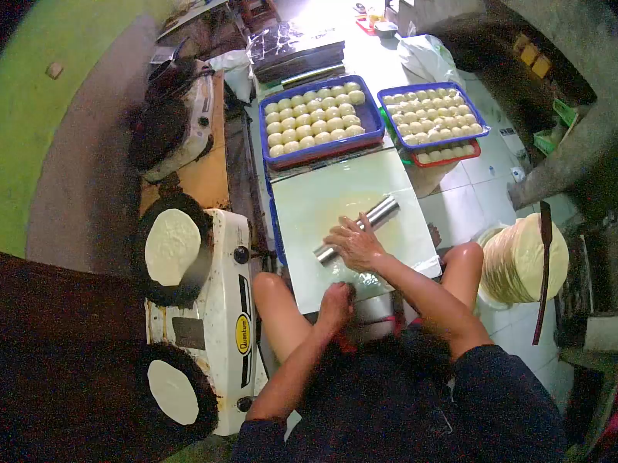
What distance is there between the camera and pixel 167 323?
23.39 inches

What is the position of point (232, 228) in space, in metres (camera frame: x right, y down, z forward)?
(-0.216, -0.008, 0.644)

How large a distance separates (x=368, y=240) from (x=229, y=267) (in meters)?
0.371

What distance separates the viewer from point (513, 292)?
0.446m

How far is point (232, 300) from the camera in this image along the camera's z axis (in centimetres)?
59.3

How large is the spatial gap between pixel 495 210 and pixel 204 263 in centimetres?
131.2

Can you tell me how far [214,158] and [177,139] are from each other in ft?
0.548

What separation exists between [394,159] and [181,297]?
742 millimetres

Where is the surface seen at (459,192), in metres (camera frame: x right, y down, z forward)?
(0.758, -0.200, 1.022)

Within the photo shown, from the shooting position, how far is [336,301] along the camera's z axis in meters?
0.512

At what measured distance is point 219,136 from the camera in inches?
33.90

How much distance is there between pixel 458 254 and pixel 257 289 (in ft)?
1.859

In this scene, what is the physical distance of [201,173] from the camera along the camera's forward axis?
0.823 m

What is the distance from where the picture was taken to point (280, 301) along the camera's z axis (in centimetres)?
60.3

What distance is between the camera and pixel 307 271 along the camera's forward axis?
630mm

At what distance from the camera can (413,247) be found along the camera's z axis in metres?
0.587

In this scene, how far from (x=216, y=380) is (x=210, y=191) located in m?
0.620

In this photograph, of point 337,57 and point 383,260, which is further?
point 337,57

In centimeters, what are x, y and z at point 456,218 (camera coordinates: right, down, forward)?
(72.7, -6.3, 101.2)
